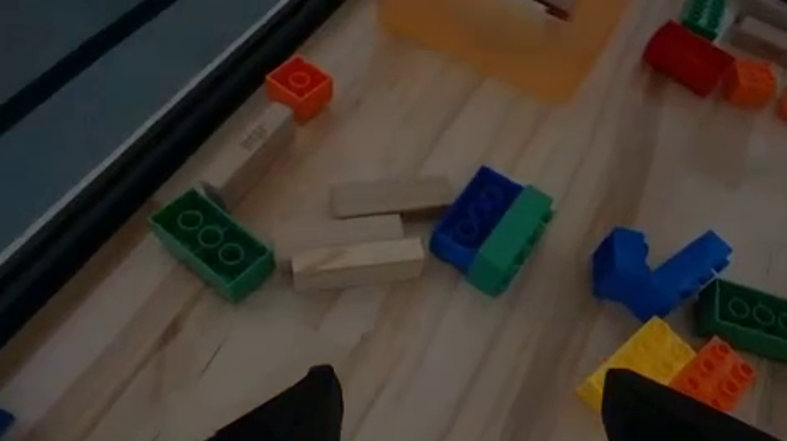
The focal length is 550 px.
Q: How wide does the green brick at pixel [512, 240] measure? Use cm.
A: roughly 2.5 cm
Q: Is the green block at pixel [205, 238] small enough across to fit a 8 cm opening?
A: Yes.
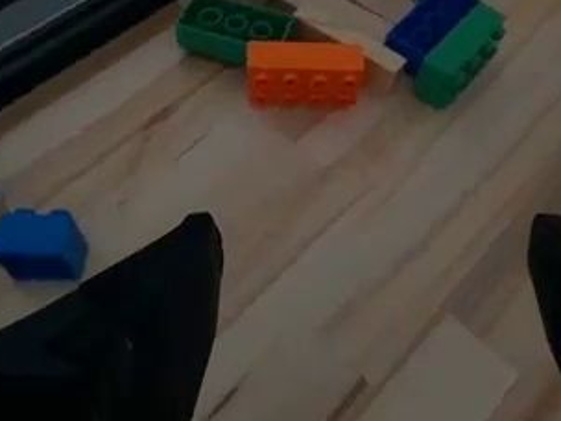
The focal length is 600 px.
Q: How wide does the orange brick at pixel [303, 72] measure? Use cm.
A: roughly 3.5 cm
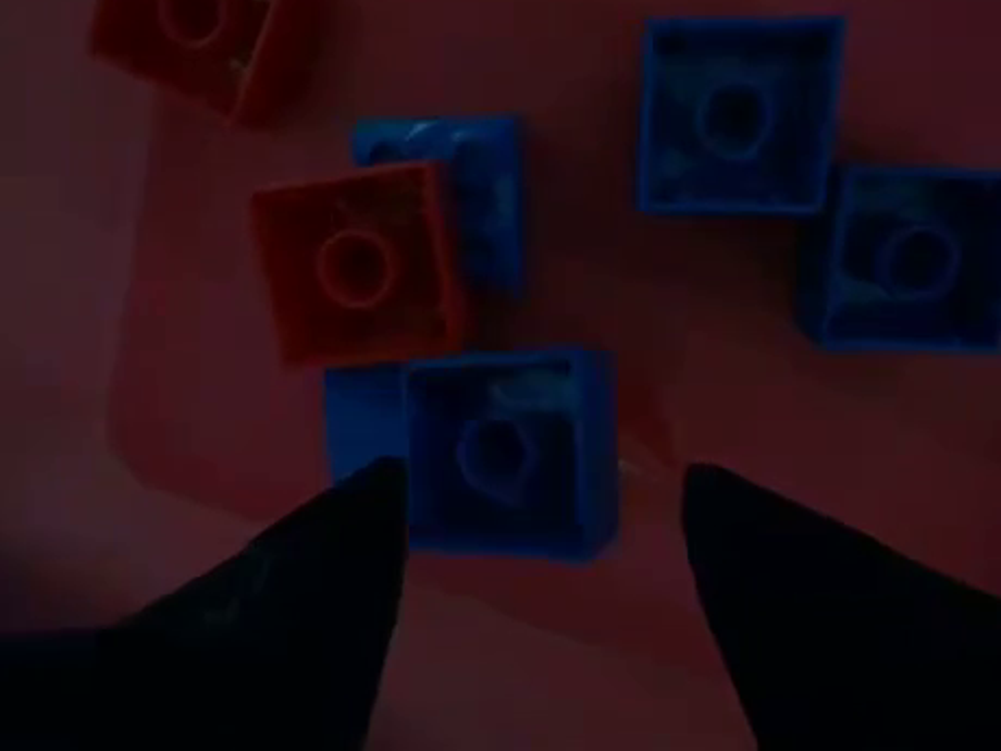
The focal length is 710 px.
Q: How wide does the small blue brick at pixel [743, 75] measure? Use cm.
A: roughly 3.1 cm
